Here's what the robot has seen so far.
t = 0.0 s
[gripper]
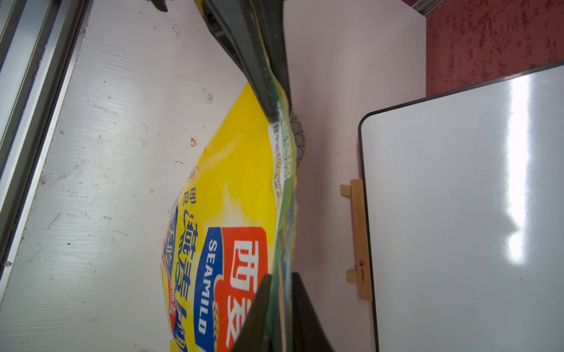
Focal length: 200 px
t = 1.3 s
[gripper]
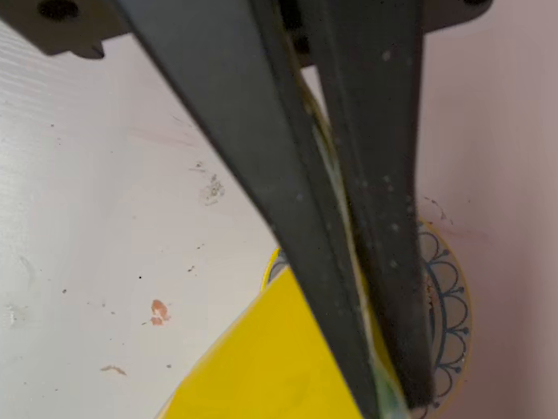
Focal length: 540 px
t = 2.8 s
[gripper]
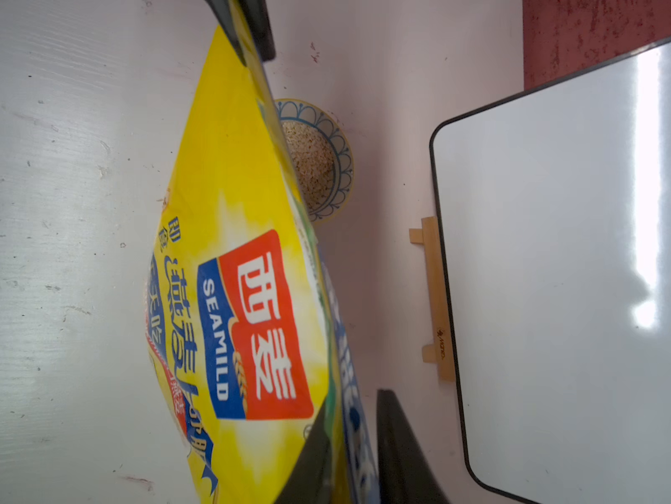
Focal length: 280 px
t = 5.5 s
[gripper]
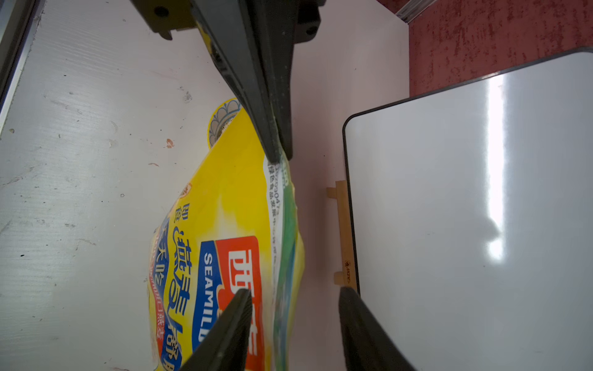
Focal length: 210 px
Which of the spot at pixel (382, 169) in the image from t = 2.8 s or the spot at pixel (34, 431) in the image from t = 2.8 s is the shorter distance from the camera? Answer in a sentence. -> That would be the spot at pixel (34, 431) in the image from t = 2.8 s.
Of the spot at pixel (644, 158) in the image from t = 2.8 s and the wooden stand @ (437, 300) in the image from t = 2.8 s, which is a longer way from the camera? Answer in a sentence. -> The wooden stand @ (437, 300) in the image from t = 2.8 s, it's more distant.
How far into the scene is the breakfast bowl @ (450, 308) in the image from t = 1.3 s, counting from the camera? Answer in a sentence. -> I'd say 11.7 inches.
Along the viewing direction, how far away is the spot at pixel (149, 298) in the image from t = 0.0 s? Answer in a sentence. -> I'd estimate 10.5 inches.
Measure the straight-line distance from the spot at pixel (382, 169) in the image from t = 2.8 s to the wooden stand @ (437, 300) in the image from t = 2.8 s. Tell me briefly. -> Somewhere around 7.1 inches.
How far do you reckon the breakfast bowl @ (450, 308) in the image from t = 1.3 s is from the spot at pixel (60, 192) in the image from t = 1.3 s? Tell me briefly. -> Estimated: 8.7 inches.
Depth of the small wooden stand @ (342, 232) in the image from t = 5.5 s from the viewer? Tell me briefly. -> Approximately 14.4 inches.
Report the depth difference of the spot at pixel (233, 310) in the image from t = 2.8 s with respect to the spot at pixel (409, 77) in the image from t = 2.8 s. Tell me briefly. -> -11.2 inches.
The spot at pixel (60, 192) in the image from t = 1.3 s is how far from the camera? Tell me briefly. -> 12.8 inches from the camera.
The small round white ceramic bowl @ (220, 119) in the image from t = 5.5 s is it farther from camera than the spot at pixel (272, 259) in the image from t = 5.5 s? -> yes
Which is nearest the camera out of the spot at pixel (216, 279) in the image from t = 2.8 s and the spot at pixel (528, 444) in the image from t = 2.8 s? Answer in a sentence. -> The spot at pixel (216, 279) in the image from t = 2.8 s is closer.
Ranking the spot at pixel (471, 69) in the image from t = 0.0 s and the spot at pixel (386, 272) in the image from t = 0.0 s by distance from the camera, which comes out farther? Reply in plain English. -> The spot at pixel (471, 69) in the image from t = 0.0 s, I'd say.
